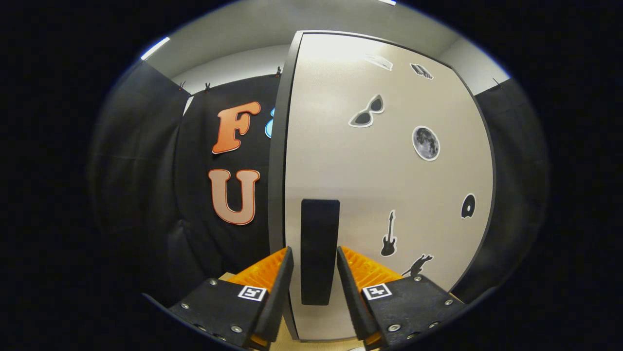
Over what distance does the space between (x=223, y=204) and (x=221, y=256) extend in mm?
355

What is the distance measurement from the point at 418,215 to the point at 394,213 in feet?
0.105

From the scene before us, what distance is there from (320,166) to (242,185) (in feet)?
2.031

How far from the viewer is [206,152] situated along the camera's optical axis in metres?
0.678

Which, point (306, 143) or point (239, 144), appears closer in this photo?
point (306, 143)

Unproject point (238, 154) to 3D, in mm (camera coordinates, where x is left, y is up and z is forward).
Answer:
(357, 145, 673)

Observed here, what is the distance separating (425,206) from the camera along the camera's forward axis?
0.472 feet

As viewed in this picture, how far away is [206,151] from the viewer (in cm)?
67.8

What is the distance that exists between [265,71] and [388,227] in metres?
1.062

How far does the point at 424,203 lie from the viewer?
0.144 meters

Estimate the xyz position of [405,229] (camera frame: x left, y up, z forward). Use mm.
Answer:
(-96, -58, 144)

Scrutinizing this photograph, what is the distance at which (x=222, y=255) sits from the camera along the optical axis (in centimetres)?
67.3

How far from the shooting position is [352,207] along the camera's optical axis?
0.145 meters

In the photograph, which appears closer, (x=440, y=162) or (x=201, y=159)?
(x=440, y=162)

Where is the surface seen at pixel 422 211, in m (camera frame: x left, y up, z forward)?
(-0.116, -0.037, 0.144)

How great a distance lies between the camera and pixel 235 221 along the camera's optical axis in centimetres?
67.4

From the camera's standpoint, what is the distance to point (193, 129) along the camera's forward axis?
0.673 m

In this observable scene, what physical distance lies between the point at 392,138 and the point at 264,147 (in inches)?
24.21

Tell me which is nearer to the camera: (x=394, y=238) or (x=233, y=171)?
(x=394, y=238)

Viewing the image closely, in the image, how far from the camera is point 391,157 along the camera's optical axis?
0.482ft

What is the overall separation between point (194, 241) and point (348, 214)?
924mm
